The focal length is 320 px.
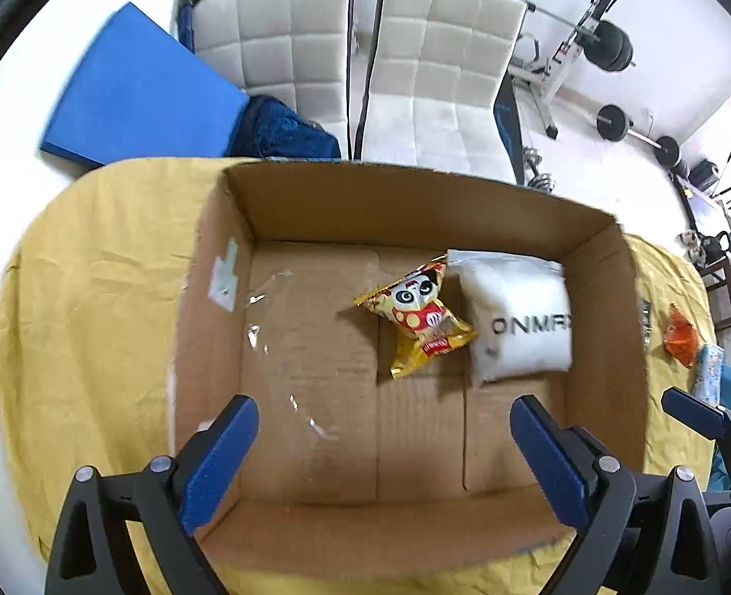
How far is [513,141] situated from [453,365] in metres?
1.301

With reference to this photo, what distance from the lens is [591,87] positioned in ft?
4.605

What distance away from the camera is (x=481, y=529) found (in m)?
0.172

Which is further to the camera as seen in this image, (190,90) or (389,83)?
(389,83)

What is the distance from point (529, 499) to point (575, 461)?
0.705ft

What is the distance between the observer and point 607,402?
212mm

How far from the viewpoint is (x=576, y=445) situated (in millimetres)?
71

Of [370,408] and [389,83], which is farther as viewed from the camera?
[389,83]

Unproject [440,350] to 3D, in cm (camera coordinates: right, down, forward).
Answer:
(6.0, 4.3, 24.5)

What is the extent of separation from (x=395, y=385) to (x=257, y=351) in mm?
125

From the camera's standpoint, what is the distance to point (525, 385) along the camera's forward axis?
272 mm

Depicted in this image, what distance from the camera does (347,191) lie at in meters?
0.230

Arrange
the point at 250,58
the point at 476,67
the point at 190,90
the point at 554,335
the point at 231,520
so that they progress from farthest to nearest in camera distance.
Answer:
1. the point at 476,67
2. the point at 250,58
3. the point at 190,90
4. the point at 554,335
5. the point at 231,520

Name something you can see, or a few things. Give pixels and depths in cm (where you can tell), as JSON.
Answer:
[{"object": "white zip pouch", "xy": [521, 324], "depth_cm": 22.7}, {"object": "yellow cloth", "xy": [94, 326]}, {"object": "open cardboard box", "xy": [216, 368], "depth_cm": 21.0}, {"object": "yellow panda snack packet", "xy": [419, 319], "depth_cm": 23.8}, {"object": "orange packet", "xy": [683, 339]}]

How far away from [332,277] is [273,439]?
15.5 centimetres

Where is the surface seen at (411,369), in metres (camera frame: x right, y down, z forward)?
(0.038, 0.060, 0.256)

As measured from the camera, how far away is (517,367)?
0.240 meters

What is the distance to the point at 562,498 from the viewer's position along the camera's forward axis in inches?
2.47
